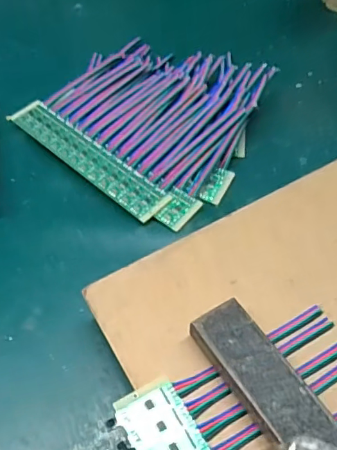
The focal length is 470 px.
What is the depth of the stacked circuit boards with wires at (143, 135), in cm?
41.0
